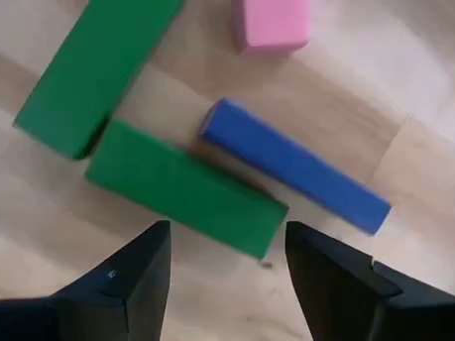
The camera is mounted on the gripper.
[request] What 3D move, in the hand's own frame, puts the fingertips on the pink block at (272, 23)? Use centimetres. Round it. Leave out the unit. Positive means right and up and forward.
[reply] +1, +7, +4
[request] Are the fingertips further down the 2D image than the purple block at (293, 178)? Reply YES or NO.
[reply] YES
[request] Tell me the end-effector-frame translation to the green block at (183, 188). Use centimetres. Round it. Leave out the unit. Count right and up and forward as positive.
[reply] -2, +1, +2
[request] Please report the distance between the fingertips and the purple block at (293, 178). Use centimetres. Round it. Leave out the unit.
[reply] 3
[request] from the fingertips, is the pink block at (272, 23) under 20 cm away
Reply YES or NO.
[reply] YES
